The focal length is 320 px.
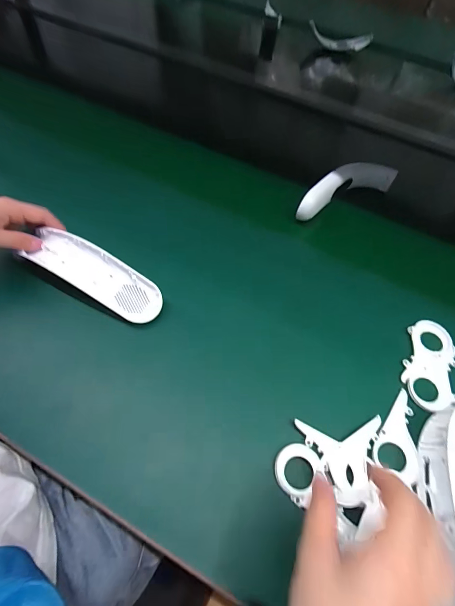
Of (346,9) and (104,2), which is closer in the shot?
(104,2)

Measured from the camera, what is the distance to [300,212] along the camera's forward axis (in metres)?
0.484

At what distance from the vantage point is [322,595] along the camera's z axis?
0.187 meters

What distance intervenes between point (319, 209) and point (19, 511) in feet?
1.780

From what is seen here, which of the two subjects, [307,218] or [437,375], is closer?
[437,375]

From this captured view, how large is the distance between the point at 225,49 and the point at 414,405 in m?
1.525

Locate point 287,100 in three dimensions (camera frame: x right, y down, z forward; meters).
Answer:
(0.139, -0.475, 0.745)

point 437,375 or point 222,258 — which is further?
point 222,258

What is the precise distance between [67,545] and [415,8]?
6.181ft

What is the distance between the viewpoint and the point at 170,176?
0.582m

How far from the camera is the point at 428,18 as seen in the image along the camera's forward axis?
1223 mm

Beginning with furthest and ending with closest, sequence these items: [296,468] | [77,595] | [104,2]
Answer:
[104,2]
[77,595]
[296,468]

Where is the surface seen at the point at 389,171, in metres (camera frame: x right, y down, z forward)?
(0.274, -0.222, 0.538)

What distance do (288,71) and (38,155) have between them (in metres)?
1.191

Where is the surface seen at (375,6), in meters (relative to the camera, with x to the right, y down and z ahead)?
(0.584, -1.172, 1.261)

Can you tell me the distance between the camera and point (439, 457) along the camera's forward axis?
1.015 feet

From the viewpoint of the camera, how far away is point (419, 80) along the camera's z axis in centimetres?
95.1

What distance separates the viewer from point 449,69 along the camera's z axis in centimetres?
85.8

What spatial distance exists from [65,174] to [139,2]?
1015mm

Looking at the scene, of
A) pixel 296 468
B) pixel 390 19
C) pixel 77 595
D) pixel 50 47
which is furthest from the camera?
pixel 50 47

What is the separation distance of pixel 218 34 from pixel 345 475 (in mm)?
1514

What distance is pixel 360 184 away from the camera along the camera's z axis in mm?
557

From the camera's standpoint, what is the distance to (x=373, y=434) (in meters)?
0.315
